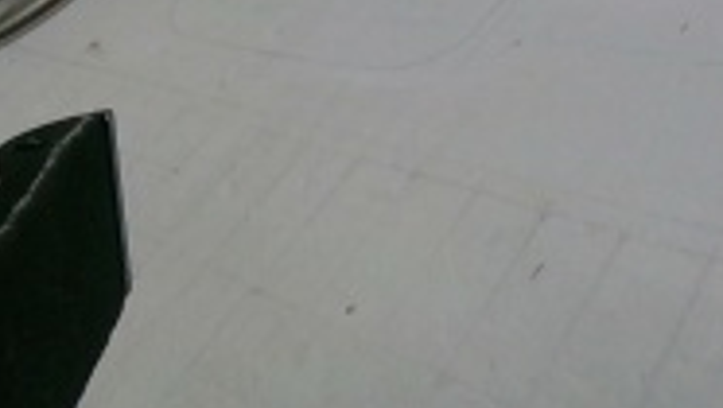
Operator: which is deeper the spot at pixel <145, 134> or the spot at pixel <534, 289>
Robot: the spot at pixel <145, 134>
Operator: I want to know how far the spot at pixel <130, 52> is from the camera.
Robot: 0.327 m
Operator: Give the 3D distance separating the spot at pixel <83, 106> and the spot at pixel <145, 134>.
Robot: 0.041 m
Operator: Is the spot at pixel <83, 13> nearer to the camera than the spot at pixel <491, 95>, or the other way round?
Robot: the spot at pixel <491, 95>
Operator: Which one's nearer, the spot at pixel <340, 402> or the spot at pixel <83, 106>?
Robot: the spot at pixel <340, 402>
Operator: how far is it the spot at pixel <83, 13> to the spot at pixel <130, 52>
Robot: 0.056 m
